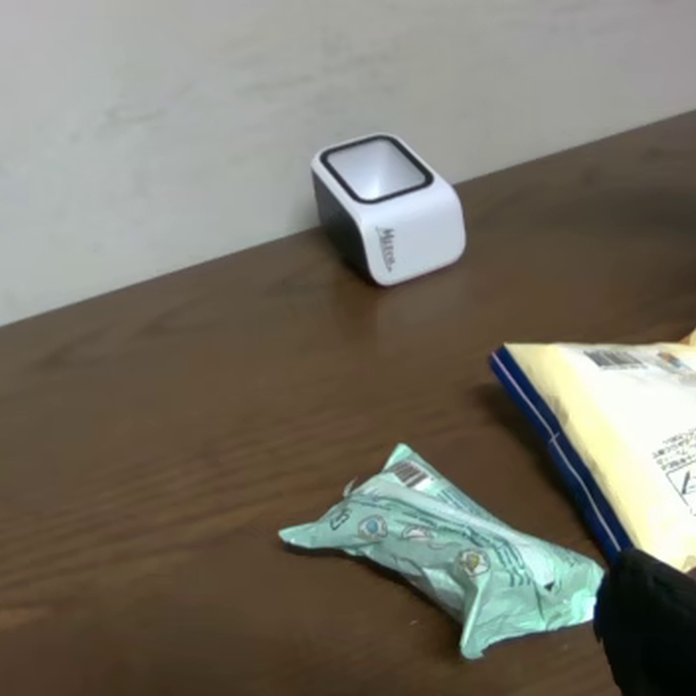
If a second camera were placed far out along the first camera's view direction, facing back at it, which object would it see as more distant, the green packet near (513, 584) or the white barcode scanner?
the green packet
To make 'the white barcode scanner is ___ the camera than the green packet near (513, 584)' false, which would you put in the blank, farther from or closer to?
closer to
